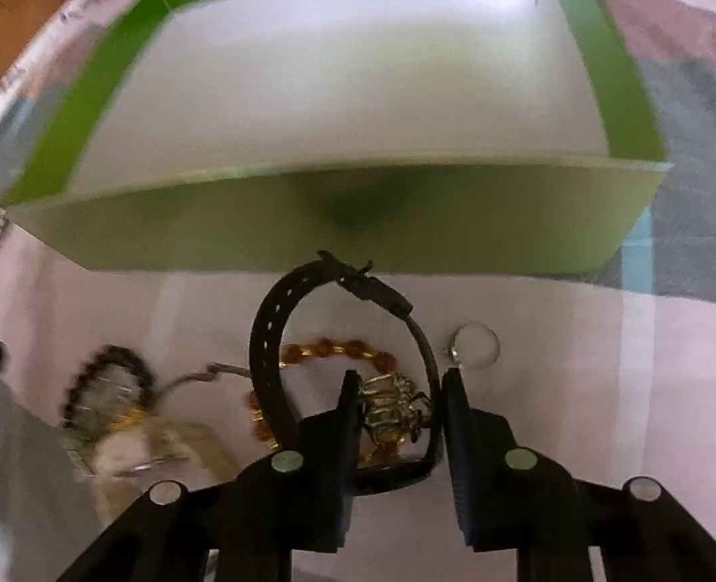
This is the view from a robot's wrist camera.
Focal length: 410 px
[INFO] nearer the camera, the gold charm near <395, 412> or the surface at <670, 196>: gold charm near <395, 412>
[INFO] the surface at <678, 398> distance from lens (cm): 12.0
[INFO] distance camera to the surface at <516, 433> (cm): 13.4
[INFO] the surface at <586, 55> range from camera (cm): 13.5
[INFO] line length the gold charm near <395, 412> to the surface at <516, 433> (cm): 5.2
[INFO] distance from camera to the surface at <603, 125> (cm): 12.5
